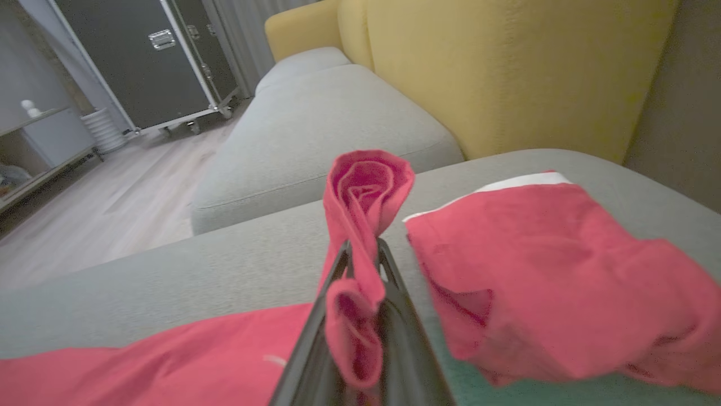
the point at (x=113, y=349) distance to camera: 19 centimeters
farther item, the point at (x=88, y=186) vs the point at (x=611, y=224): the point at (x=88, y=186)
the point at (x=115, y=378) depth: 17 centimeters
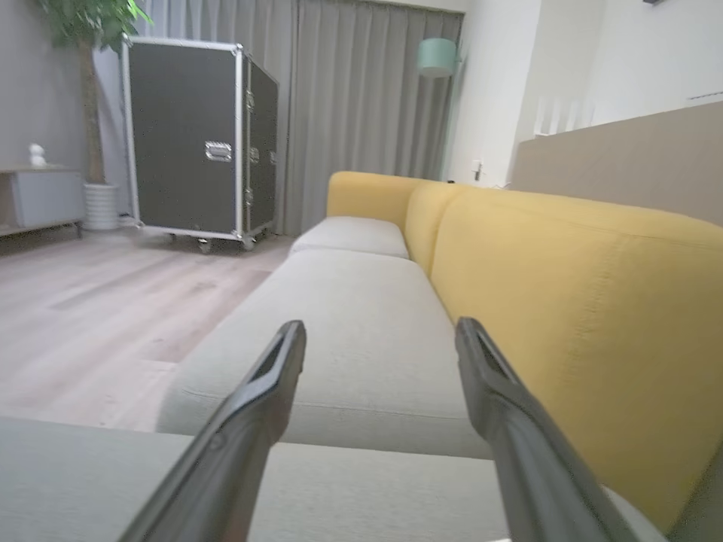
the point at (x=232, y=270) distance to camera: 236 centimeters
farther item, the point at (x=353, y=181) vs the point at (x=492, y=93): the point at (x=353, y=181)
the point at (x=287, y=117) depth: 348 centimeters
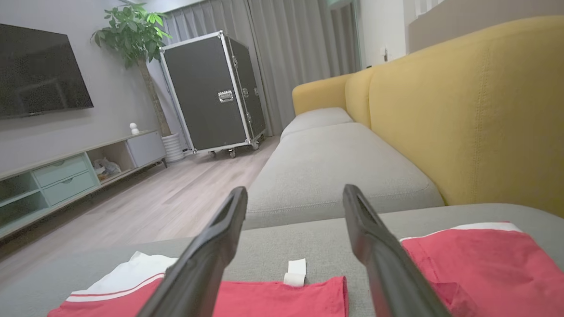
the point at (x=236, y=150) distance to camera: 321 centimeters
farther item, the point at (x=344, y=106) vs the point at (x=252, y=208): the point at (x=344, y=106)
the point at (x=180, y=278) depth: 7 centimeters
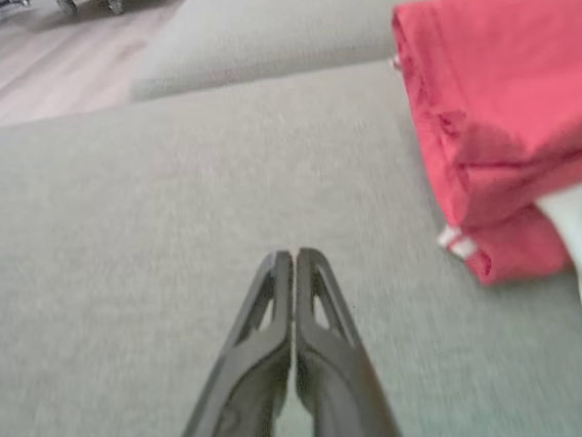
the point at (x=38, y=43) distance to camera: 239 centimeters
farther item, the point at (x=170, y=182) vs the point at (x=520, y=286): the point at (x=170, y=182)
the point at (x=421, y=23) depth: 23 centimeters
